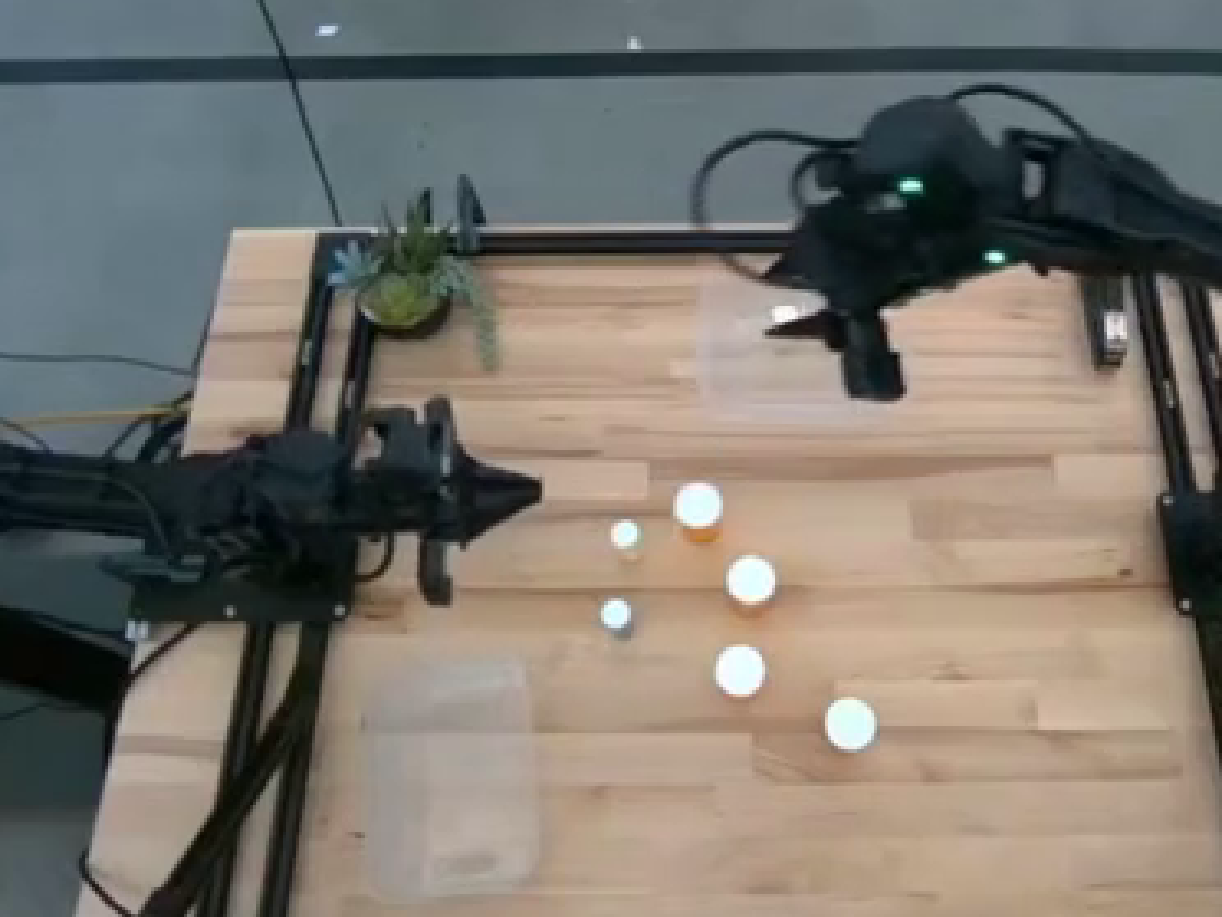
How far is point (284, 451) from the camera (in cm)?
78.3
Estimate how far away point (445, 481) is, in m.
0.894
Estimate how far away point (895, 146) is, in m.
0.625
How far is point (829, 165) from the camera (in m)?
0.738
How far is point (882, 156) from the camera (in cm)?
62.9
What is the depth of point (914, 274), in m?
0.688
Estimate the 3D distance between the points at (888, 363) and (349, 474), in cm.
45.6
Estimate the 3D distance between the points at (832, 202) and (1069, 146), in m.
0.168
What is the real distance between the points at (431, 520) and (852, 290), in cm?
40.6
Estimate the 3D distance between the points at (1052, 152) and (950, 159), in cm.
8.3
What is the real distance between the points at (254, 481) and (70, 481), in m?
0.175
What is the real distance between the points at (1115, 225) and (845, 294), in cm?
16.6
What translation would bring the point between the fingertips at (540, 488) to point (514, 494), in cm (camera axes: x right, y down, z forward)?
-1.9, 0.4, -1.8
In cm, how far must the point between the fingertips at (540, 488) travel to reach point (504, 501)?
3.6
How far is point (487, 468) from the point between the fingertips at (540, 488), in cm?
4.7
